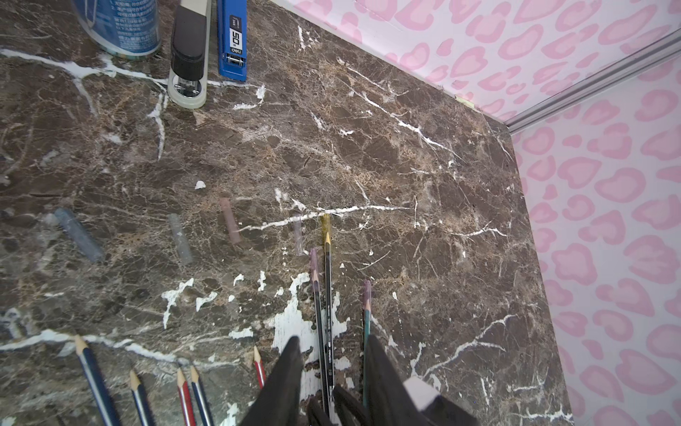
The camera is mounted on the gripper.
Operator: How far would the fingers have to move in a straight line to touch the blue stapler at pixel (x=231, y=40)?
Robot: Close to 314 mm.
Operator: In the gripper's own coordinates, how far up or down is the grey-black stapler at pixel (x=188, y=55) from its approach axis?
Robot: It's 110 mm up.
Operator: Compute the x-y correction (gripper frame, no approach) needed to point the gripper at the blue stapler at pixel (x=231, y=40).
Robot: You'd move 114 mm left and 129 mm up.
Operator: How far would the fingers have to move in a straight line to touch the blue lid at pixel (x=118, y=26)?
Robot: Close to 308 mm.
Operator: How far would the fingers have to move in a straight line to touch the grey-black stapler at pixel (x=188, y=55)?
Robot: Close to 260 mm.
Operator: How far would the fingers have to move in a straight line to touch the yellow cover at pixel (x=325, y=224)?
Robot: Close to 223 mm.
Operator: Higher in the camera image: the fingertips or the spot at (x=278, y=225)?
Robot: The spot at (x=278, y=225) is higher in the camera image.
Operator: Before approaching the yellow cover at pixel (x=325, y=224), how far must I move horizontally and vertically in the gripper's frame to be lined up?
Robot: The gripper should go 9 mm left and 69 mm down.
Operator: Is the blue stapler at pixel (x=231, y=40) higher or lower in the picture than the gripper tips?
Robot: In the picture, the blue stapler at pixel (x=231, y=40) appears higher than the gripper tips.
